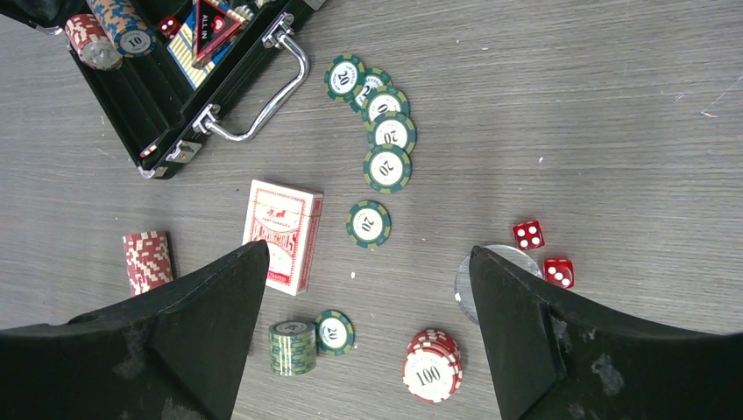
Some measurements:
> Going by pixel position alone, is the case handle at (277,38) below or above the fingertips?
In the shot, the case handle at (277,38) is above the fingertips.
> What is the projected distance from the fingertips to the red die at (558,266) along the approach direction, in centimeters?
About 4.9 cm, forward only.
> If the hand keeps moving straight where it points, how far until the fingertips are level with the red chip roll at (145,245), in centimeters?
Looks like 13.4 cm.
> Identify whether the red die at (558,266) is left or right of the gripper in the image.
That's right.
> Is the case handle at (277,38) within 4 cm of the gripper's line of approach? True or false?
False.
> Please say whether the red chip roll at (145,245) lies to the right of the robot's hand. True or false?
False.
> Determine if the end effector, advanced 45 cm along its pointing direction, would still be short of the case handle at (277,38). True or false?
False.
